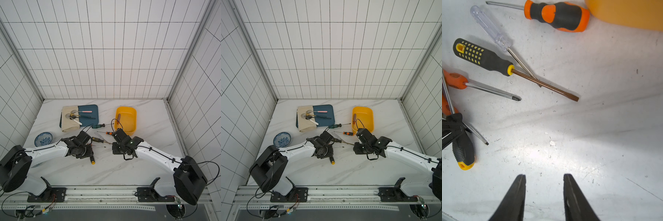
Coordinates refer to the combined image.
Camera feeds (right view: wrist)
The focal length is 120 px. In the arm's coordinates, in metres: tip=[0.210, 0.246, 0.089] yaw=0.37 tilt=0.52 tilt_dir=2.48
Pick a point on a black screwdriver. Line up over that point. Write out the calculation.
Black screwdriver: pixel (462, 147)
Going straight down, the gripper lands at: (560, 148)
Error right in the picture ≈ -0.152 m
Error up in the picture ≈ -0.007 m
Picture right, in the arm's axes = (cos(yaw), sin(yaw)) = (cos(0.37), sin(0.37)) = (0.932, 0.362)
Picture up, in the arm's axes = (-sin(yaw), cos(yaw)) = (-0.362, 0.932)
Move = error right * picture right + error up * picture up = -0.152 * (0.932, 0.362) + (-0.007) * (-0.362, 0.932) = (-0.139, -0.062) m
New position = tip + move = (0.210, 0.246) + (-0.139, -0.062) = (0.071, 0.184) m
Length of the move = sqrt((-0.139)^2 + (-0.062)^2) = 0.152 m
Lined up to begin with (within 0.02 m)? 0.152 >= 0.02, so no
